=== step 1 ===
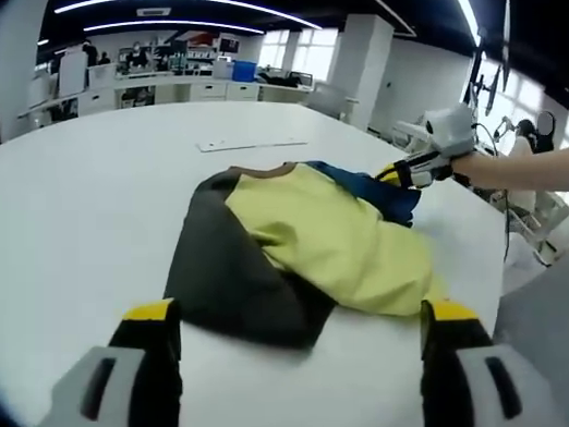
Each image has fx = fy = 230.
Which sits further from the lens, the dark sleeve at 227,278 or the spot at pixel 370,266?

the spot at pixel 370,266

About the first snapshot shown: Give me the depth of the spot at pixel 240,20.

194.2 inches

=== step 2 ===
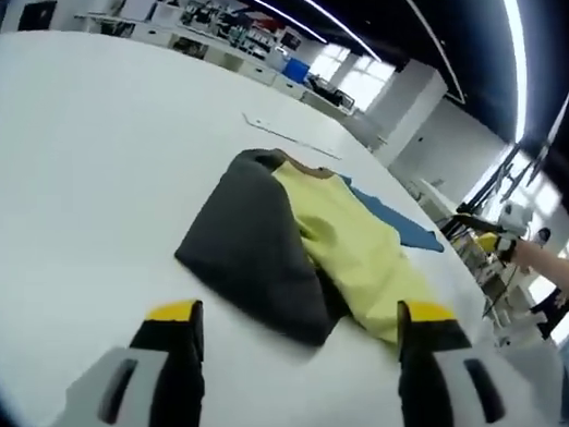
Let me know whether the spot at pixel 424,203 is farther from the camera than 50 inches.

yes

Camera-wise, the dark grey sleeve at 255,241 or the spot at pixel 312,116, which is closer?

the dark grey sleeve at 255,241

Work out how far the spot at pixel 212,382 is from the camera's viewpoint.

4.0 inches

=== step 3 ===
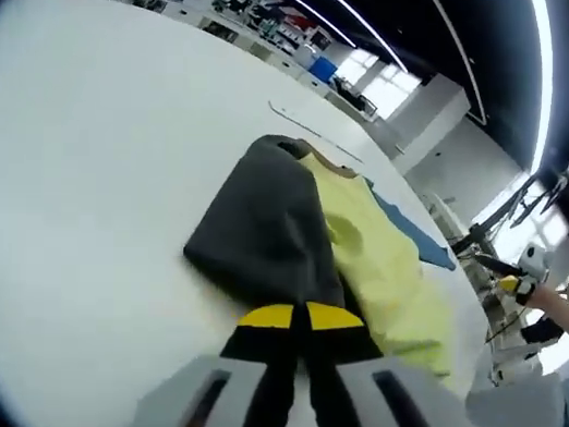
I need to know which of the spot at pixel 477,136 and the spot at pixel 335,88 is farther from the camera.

the spot at pixel 477,136

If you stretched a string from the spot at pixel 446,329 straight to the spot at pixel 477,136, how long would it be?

218.5 inches

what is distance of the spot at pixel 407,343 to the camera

5.9 inches

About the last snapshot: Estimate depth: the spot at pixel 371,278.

6.8 inches

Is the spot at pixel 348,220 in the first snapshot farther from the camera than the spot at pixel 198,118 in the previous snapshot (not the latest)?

no

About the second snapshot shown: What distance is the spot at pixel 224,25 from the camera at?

157.2 inches

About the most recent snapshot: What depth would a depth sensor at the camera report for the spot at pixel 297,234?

5.5 inches

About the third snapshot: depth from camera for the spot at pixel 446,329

7.4 inches

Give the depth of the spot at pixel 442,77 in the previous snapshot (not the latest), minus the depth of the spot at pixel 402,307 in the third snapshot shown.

117.4 inches

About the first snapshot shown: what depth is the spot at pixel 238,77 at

87.5 inches

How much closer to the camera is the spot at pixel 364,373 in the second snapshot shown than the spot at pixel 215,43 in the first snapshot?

215.5 inches

